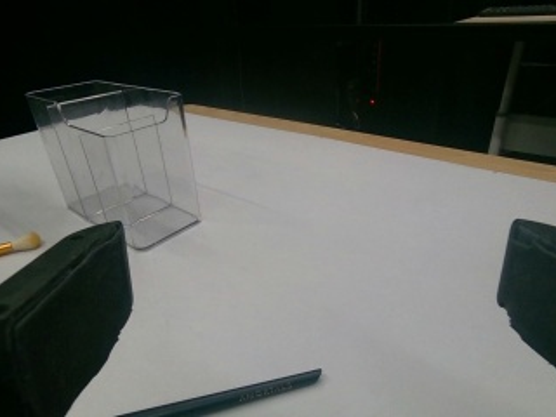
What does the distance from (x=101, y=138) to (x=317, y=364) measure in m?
0.18

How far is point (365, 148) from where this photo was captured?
44.3cm

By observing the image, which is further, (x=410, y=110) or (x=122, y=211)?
(x=410, y=110)

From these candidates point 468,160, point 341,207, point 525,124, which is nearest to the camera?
point 341,207

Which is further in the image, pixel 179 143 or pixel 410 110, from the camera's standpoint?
pixel 410 110

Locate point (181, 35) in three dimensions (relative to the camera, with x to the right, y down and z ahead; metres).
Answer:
(-0.338, -0.606, 1.319)

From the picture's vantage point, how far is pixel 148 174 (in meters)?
0.26

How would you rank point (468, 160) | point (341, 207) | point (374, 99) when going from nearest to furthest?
point (341, 207), point (468, 160), point (374, 99)

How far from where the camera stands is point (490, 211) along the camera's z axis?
303 millimetres

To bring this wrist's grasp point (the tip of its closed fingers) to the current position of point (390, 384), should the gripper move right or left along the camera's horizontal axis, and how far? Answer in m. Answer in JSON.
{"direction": "right", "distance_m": 0.042}

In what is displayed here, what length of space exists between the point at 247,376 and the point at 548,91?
1.73 m

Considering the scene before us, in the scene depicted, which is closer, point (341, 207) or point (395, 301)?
point (395, 301)

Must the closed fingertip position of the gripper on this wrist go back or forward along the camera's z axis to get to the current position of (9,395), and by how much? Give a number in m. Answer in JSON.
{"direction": "back", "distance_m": 0.058}

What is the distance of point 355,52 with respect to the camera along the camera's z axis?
1991 mm

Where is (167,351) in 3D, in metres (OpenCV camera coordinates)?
(-0.056, 0.073, 0.193)

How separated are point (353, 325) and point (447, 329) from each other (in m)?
0.05

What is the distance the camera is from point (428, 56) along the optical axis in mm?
1583

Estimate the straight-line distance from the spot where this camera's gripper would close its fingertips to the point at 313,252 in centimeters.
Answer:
15.5

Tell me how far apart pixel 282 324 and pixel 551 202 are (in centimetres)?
25.8

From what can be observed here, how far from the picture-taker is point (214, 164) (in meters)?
0.42

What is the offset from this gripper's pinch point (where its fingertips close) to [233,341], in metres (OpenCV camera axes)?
(-0.032, 0.063, 0.085)

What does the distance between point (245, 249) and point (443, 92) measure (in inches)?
61.64

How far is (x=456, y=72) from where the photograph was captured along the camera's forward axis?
1.52 meters

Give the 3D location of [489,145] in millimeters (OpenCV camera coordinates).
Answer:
(880, -265, 1564)

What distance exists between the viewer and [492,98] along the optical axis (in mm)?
1486

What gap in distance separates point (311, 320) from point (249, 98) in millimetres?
1626

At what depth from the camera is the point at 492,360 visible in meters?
0.18
